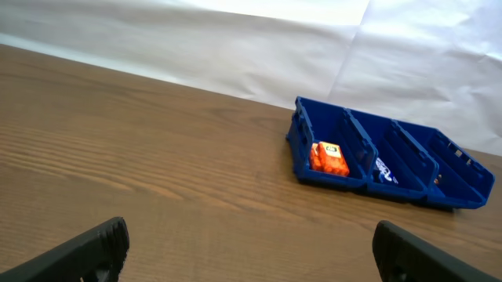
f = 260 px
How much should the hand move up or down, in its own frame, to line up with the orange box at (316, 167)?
13.1 centimetres down.
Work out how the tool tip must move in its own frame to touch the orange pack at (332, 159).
11.4 centimetres right, then 12.1 centimetres down, then 26.8 centimetres forward.
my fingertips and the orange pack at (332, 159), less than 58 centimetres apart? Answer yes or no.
Yes.
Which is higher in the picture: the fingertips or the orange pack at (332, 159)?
The orange pack at (332, 159).
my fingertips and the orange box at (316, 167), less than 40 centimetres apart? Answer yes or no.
Yes.
